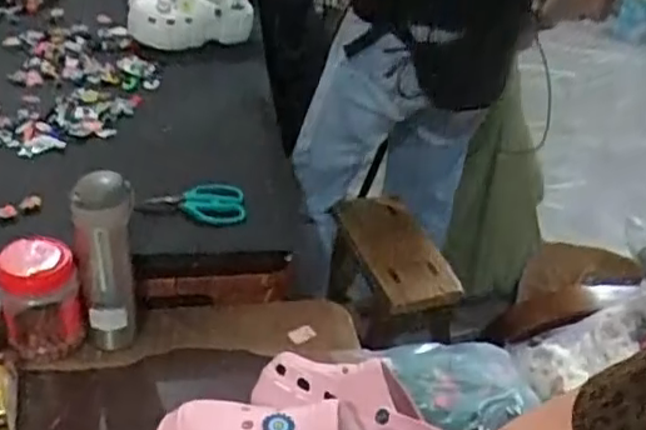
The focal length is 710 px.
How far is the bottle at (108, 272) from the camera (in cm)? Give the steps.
Opposite edges: (101, 170), (105, 350)
True size ≈ 23.0 cm
Size in pixels = √((105 - 101)² + (350 - 170)²) = 180 px
Depth = focal length × true size / size in pixels = 710 × 23.0 / 180 = 90.7 cm
